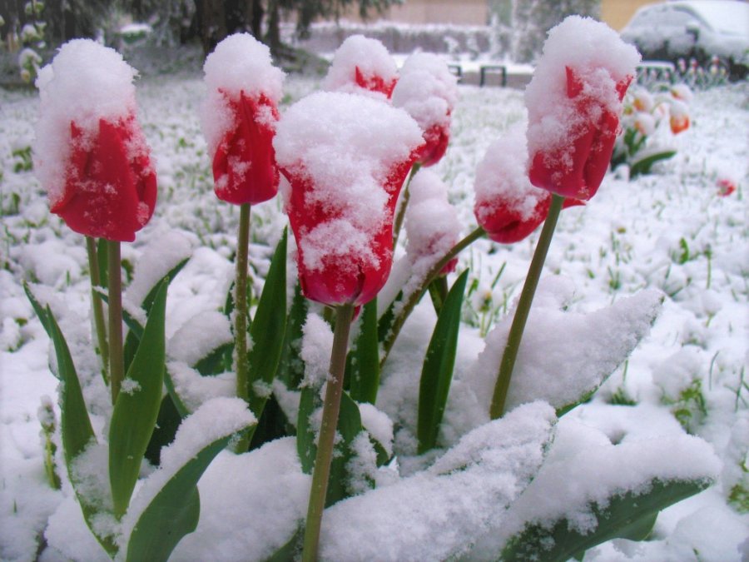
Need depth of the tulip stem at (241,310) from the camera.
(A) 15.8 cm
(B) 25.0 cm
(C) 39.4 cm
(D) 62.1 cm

(C)

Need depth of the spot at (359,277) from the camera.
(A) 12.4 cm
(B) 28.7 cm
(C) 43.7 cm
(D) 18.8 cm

(B)

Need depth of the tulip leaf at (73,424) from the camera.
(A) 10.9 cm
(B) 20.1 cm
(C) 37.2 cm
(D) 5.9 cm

(C)

